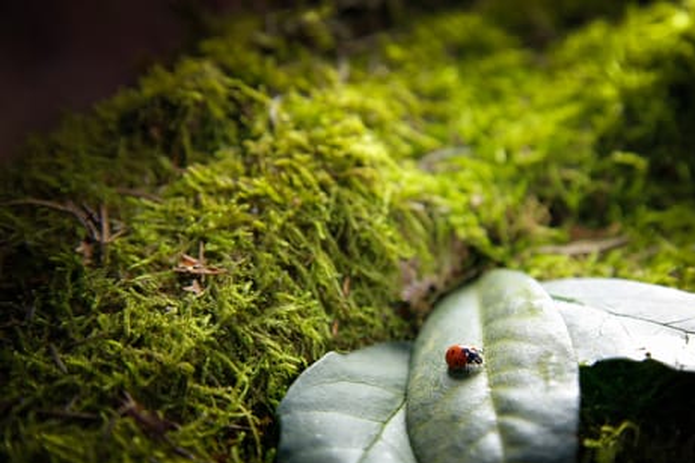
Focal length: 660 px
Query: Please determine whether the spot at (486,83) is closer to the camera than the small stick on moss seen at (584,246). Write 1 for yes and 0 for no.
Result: 0
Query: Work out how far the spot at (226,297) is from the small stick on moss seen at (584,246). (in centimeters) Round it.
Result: approximately 8 cm
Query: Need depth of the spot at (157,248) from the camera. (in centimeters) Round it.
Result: approximately 12 cm
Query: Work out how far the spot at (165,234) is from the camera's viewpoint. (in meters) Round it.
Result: approximately 0.12 m
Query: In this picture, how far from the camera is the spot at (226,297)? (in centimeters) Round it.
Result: approximately 12 cm
